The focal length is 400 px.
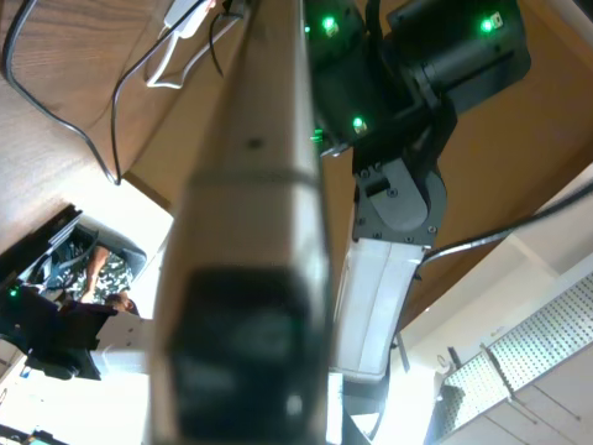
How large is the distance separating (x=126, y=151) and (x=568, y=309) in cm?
208.0

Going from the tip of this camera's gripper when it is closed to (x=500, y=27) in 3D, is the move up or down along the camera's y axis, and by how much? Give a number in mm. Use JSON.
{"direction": "up", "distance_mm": 137}

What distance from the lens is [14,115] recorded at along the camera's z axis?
0.906 ft

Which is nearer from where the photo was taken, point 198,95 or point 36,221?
point 36,221

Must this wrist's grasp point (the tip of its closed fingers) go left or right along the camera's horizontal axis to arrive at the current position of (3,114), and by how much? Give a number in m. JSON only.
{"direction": "left", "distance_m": 0.194}

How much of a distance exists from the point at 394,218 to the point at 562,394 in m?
2.22

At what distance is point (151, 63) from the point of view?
491 millimetres

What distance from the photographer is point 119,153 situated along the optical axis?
2.239 ft

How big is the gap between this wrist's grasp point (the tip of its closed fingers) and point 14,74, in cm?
26.3

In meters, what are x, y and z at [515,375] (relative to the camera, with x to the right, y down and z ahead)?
(1.074, 0.749, 1.987)

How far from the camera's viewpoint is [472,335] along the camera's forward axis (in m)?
2.42

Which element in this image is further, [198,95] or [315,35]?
[198,95]

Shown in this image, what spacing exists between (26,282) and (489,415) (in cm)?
221.9

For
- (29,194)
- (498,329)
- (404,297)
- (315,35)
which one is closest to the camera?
(315,35)

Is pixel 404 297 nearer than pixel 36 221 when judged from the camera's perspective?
Yes

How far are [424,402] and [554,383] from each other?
66.4 cm

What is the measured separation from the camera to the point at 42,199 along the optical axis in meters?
0.46

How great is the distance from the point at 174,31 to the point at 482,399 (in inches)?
88.51

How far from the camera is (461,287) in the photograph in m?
2.57

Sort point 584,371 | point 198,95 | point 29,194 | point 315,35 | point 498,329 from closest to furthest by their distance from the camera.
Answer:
point 315,35 < point 29,194 < point 198,95 < point 584,371 < point 498,329

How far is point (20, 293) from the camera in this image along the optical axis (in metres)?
0.46

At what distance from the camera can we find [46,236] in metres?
0.52

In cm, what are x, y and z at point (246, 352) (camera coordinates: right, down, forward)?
(-0.7, 1.9, 5.9)

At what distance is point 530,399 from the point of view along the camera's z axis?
196.4 cm

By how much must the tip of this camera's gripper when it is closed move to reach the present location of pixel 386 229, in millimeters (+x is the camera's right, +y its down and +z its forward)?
(69, -29, 198)

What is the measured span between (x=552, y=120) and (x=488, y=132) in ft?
0.41

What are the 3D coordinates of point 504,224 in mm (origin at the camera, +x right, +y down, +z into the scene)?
(473, 4, 926)
